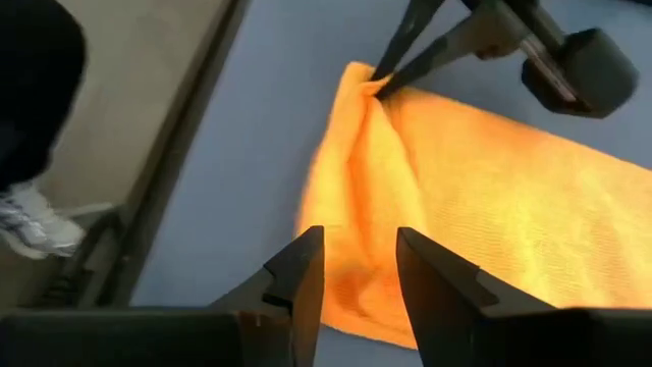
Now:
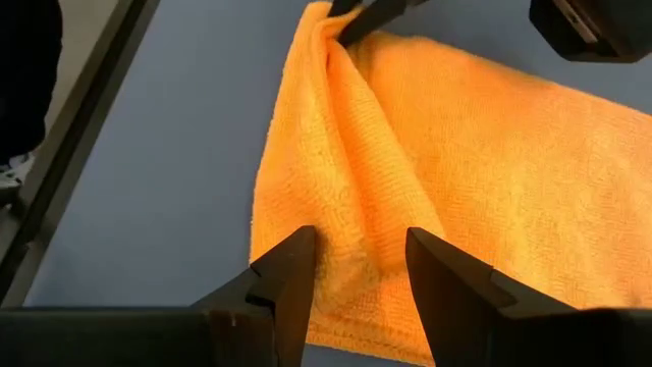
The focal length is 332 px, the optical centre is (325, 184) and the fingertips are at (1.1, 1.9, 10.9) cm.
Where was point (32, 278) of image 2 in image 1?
[134, 285]
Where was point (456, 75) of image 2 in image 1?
[469, 126]
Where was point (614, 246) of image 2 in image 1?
[605, 266]
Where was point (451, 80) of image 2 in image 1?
[464, 129]
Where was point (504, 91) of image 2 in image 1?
[509, 139]
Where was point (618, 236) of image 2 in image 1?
[608, 257]
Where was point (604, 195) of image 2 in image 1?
[593, 224]
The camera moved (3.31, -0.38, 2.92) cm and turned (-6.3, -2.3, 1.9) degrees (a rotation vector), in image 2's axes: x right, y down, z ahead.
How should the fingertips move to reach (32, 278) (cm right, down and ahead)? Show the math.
Same point in image 1: (134, 285)
Lens distortion: small
Without the rotation = (134, 285) rotated by (6.3, 2.3, -1.9) degrees = (159, 250)
Shift in x = 159 − 32 = 127 px
Pixels from centre = 159 − 325 = -166 px
Depth = (focal length × move right − pixels from centre × move ahead) / shift = (332 × 3.31 − (-166) × 2.92) / 127 = (1098.92 − (-484.72)) / 127 = 1583.64 / 127 = 12.5 cm
Right of the camera ≈ -11.2 cm
Down from the camera ≈ 3.6 cm
Offset = (right, down, depth) − fingertips = (-11.2, 3.6, 12.5) − (1.1, 1.9, 10.9) = (-12.3, 1.7, 1.6) cm
Would the fingertips close on that exact spot? no
